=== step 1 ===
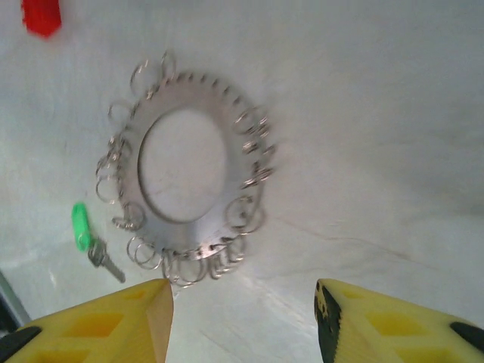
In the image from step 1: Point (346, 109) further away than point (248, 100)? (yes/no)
No.

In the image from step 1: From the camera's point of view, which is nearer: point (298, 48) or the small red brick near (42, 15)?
Point (298, 48).

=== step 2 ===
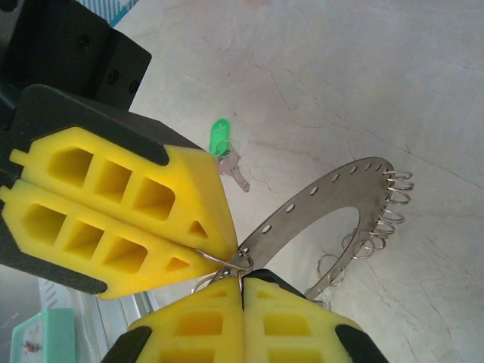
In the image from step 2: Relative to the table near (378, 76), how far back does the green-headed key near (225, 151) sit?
0.043 m.

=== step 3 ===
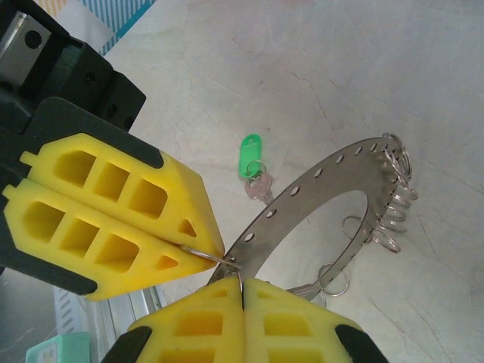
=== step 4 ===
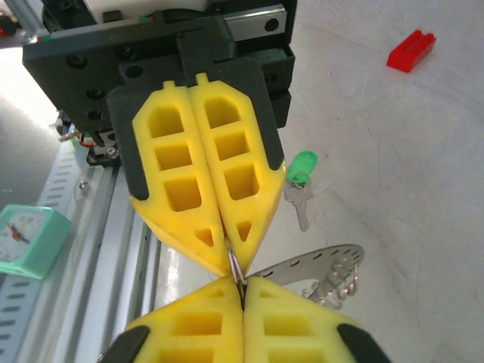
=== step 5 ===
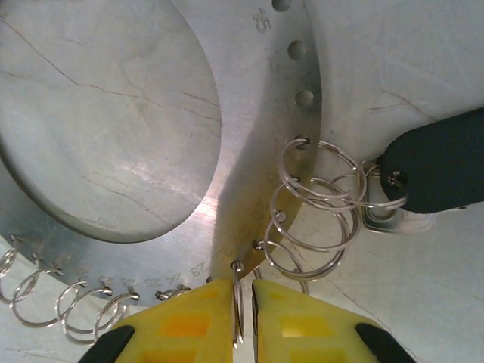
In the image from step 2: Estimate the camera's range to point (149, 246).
0.085 m.

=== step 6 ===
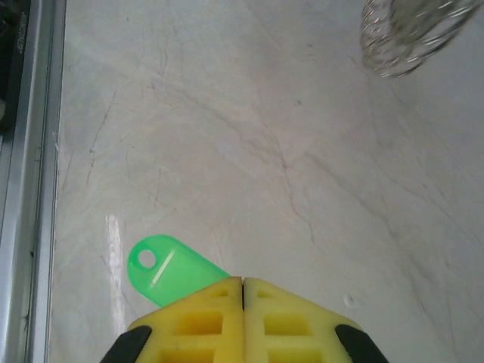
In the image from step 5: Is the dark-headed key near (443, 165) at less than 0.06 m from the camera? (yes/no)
No.

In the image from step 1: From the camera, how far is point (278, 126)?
0.185 m.

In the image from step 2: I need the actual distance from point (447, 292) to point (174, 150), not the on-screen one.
0.197 m.

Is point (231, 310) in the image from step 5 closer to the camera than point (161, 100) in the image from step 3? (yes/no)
Yes.

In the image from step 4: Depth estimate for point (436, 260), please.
0.244 m.

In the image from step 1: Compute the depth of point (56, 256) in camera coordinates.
0.309 m.

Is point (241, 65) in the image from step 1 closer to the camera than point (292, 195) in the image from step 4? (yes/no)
Yes.

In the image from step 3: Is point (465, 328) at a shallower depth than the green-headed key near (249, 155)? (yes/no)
Yes.

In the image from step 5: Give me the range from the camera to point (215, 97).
0.084 m.

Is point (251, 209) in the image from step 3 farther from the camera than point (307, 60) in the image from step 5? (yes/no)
Yes.

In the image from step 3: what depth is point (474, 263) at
0.177 m.

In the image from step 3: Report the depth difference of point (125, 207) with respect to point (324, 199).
-0.038 m.

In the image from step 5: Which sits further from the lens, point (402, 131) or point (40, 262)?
Point (40, 262).

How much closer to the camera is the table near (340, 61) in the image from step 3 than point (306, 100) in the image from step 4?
0.104 m.

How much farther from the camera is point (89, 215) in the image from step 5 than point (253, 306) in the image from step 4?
0.038 m.

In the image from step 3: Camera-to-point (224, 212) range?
0.281 m.

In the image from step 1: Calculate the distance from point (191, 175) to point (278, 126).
0.075 m.

